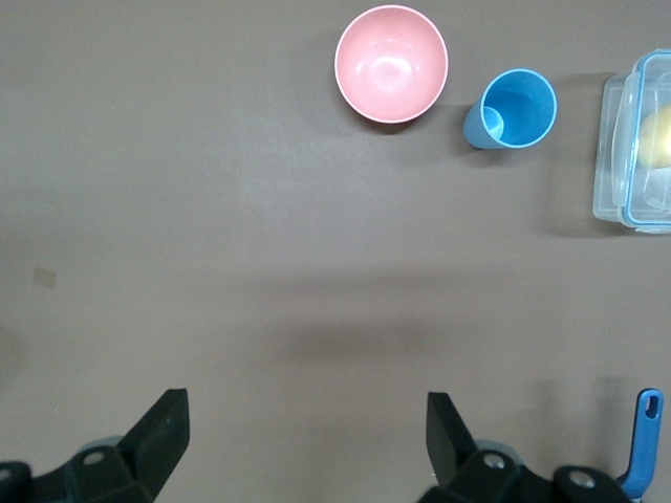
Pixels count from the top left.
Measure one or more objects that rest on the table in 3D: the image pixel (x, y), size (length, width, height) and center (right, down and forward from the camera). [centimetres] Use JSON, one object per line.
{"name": "blue cup", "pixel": [517, 109], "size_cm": [8.4, 8.2, 10.5], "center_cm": [20.0, -16.4, 49.3]}
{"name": "pink bowl", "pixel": [391, 62], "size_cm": [13.4, 12.9, 5.2], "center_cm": [6.8, -22.9, 51.1]}

